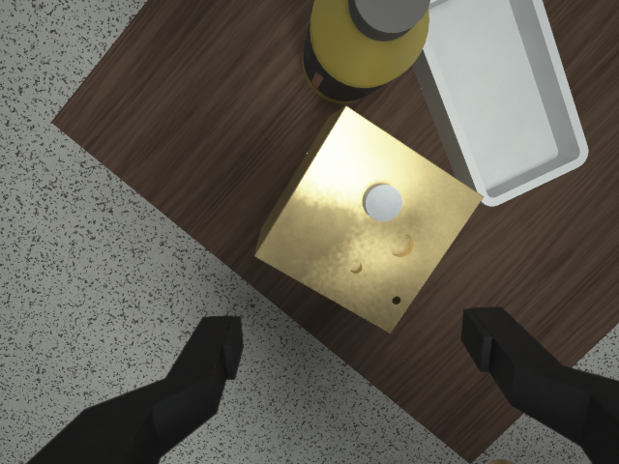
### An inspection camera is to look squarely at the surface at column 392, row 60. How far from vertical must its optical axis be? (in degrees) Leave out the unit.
60

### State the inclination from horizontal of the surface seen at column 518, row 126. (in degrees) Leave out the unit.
0

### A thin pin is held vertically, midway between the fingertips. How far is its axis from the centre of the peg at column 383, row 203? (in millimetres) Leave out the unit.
41

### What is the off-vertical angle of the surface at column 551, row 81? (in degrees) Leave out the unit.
0

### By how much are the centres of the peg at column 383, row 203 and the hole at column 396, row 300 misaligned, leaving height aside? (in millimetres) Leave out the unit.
58

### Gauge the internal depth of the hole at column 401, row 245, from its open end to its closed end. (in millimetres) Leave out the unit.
6

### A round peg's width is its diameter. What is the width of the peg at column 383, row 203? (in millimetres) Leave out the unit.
19

